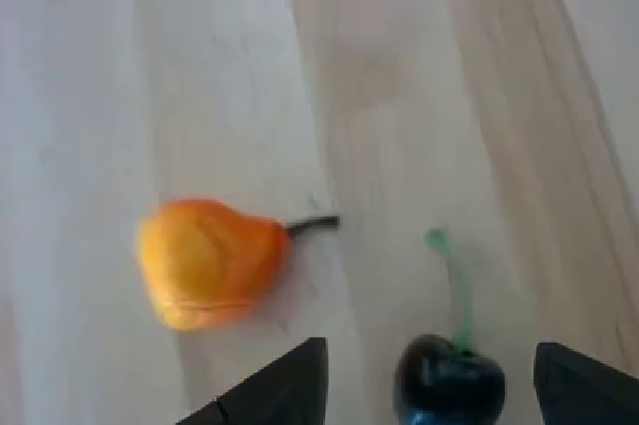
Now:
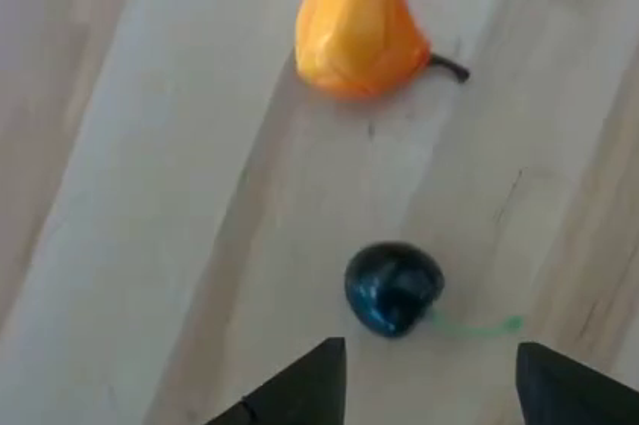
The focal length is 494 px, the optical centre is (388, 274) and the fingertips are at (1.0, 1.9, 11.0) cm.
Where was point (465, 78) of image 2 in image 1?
[336, 222]
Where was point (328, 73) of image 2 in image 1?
[192, 315]
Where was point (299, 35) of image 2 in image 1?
[155, 304]
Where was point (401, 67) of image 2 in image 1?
[256, 261]
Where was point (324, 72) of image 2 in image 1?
[188, 316]
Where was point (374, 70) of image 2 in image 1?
[229, 284]
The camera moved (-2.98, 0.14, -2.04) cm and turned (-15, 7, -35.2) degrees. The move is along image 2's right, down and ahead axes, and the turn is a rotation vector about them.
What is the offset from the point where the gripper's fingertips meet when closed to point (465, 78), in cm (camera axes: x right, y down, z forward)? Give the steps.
Match in image 1: (336, 222)
Lens distortion: small
With the camera's turn undone = (336, 222) rotated by (15, -7, 35.2) degrees = (356, 48)
Parallax in x = 356 - 465 = -109 px
Pixels from centre = 356 - 388 = -32 px
Depth = (focal length · move right - pixels from centre · move ahead) / parallax = (494 · (-2.98) - (-32) · (-2.04)) / (-109) = (-1472.12 - 65.28) / (-109) = -1537.4 / (-109) = 14.1 cm
Right of the camera = (x - centre x) · depth / focal length = (465 - 388) · 14.1 / 494 = 2.2 cm
Down from the camera = (y - centre y) · depth / focal length = (78 - 274) · 14.1 / 494 = -5.6 cm
From the fingertips = (right, down, depth) - fingertips = (2.2, -5.6, 14.1) - (1.0, 1.9, 11.0) = (1.2, -7.5, 3.1) cm
Between the fingers? no
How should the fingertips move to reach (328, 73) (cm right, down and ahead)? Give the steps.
Match in image 1: (192, 315)
Lens distortion: small
With the camera's turn undone = (192, 315) rotated by (15, -7, 35.2) degrees = (166, 37)
Parallax in x = 166 - 328 = -162 px
Pixels from centre = 166 - 388 = -222 px
Depth = (focal length · move right - pixels from centre · move ahead) / parallax = (494 · (-2.98) - (-222) · (-2.04)) / (-162) = (-1472.12 - 452.88) / (-162) = -1925 / (-162) = 11.9 cm
Right of the camera = (x - centre x) · depth / focal length = (328 - 388) · 11.9 / 494 = -1.4 cm
Down from the camera = (y - centre y) · depth / focal length = (73 - 274) · 11.9 / 494 = -4.8 cm
From the fingertips = (right, down, depth) - fingertips = (-1.4, -4.8, 11.9) - (1.0, 1.9, 11.0) = (-2.4, -6.7, 0.9) cm
Between the fingers? no
